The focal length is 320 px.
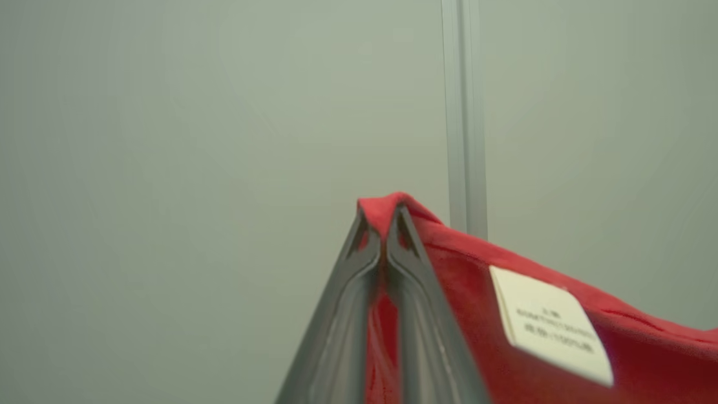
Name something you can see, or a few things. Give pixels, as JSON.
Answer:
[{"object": "white care label", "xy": [550, 324]}, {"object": "garment", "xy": [540, 384]}]

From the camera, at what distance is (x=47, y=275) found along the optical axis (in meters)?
0.431

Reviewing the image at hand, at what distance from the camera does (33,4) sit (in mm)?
425

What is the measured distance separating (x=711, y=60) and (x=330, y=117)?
0.822 metres

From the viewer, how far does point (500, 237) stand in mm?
524

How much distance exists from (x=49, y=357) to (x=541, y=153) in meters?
0.813

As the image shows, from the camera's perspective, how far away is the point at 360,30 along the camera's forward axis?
1.626ft

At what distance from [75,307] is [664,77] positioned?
1.087 meters

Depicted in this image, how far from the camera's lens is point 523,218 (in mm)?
532

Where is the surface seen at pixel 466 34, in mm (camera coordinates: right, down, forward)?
(186, -289, 525)

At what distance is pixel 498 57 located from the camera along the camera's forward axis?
533 mm

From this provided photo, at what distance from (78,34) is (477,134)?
619mm

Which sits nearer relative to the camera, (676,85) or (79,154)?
(79,154)

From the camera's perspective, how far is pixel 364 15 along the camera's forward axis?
49.7 cm

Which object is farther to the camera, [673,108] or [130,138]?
[673,108]

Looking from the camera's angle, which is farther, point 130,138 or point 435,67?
point 435,67

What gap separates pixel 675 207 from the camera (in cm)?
57.4

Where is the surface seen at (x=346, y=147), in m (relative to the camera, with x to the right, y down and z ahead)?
(-0.019, -0.085, 0.491)
